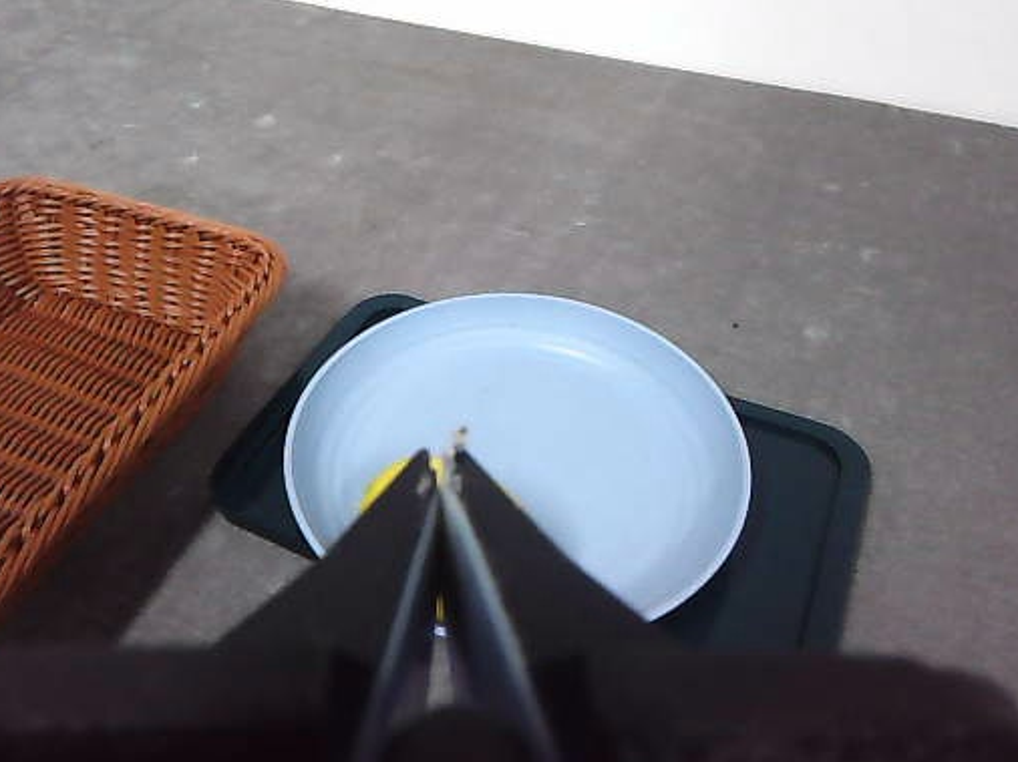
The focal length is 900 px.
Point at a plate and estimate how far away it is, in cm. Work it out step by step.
Location: (600, 427)
Edge pixels: (299, 398), (750, 486)
Size in the image = sqrt((750 - 299)**2 + (486 - 398)**2) = 460 px
Real size ~ 19.8 cm
Distance from the camera = focal length * real size / size in the image = 900 * 19.8 / 460 = 38.7 cm
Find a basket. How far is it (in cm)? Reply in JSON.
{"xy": [7, 362], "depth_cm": 47.3}
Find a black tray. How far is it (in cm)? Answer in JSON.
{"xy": [775, 598], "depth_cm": 36.4}
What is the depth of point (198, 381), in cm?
39.7
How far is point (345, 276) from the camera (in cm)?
53.8
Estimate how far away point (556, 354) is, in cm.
45.9
